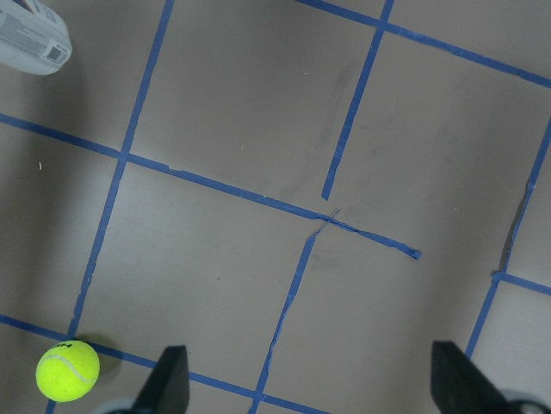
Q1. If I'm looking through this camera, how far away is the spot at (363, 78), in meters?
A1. 0.470 meters.

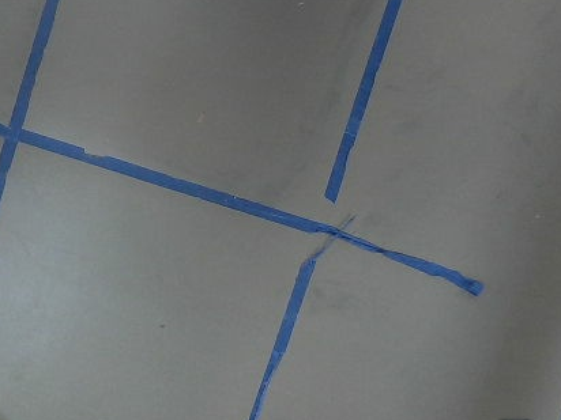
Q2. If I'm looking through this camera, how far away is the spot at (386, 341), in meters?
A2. 0.496 meters.

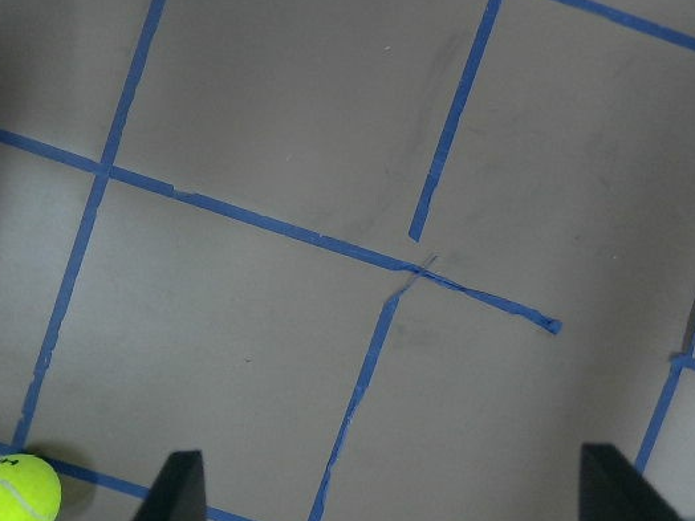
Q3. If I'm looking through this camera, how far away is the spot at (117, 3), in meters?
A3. 0.454 meters.

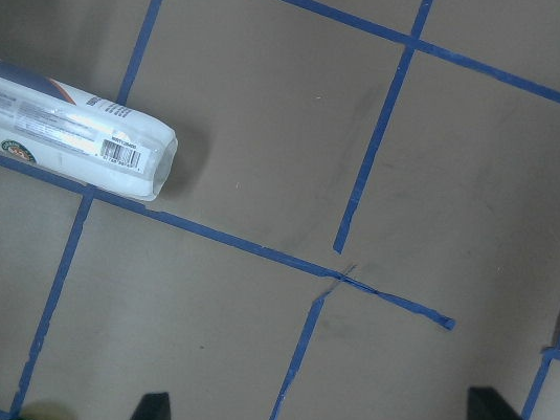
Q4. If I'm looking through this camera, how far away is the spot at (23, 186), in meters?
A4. 0.463 meters.

